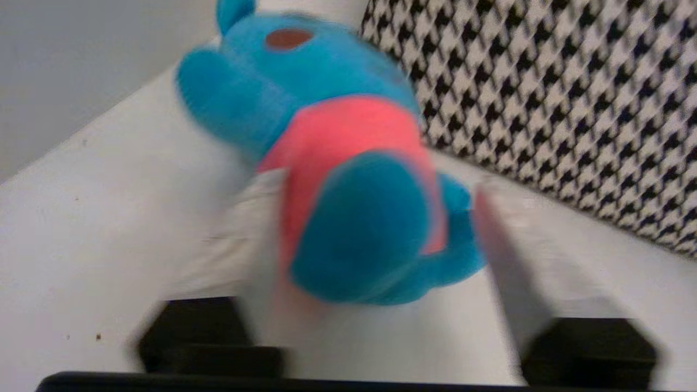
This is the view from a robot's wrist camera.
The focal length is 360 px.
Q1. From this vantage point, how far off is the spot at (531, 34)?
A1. Looks like 0.259 meters.

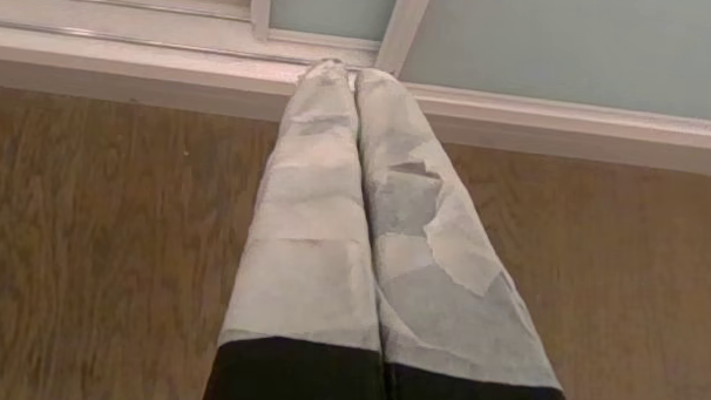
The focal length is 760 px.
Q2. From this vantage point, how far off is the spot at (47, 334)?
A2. Looks like 0.646 meters.

